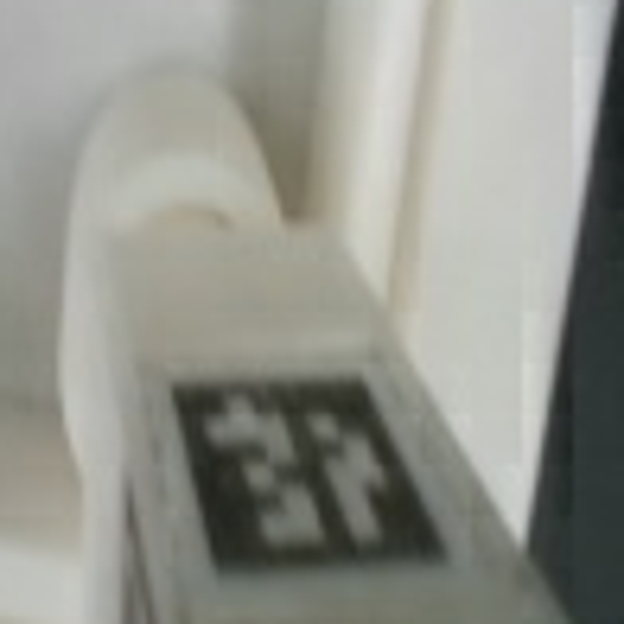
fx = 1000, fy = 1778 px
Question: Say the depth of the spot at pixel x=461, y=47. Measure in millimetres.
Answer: ~129 millimetres

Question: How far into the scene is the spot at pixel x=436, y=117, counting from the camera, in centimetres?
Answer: ~13.0 centimetres

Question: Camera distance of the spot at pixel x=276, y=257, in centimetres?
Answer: ~11.3 centimetres

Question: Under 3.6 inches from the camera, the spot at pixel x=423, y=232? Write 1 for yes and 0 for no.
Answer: 0

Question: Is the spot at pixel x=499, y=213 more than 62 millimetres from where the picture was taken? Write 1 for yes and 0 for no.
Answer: 1

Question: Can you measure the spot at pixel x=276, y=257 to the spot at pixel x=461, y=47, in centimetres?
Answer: ~3.2 centimetres

